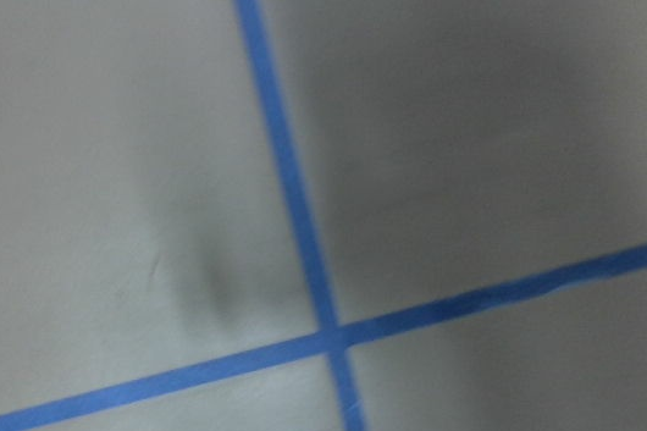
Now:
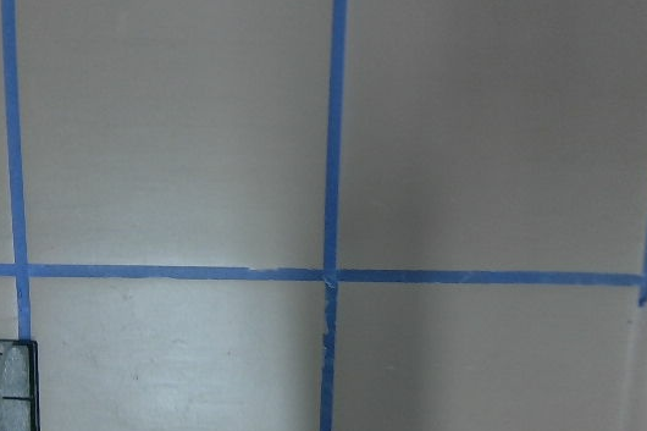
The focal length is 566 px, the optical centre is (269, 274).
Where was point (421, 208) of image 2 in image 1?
out of view
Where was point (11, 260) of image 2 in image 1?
[313, 329]
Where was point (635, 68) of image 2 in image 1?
out of view
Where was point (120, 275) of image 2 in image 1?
[504, 302]
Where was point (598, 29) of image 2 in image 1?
out of view
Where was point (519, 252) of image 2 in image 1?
out of view
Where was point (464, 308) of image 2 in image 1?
out of view
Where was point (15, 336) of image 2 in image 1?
out of view
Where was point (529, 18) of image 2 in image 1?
out of view
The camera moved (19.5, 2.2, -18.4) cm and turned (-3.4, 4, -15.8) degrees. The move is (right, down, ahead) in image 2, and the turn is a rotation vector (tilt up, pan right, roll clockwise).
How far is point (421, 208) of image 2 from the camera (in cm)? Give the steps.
Same point in image 1: out of view, so can't triangulate
Depth by eye: about 42.8 cm
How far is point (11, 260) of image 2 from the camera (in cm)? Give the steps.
Same point in image 1: (313, 329)
Lens distortion: small
With the camera's turn undone = (313, 329) rotated by (3.4, -4, 15.8) degrees = (262, 300)
Parallax in x = 262 - 11 = 251 px
Pixels from centre = 262 - 269 = -7 px
Depth = (focal length * move right - pixels from centre * move ahead) / parallax = (566 * 19.5 - (-7) * (-18.4)) / 251 = (11037 - 128.8) / 251 = 10908.2 / 251 = 43.5 cm
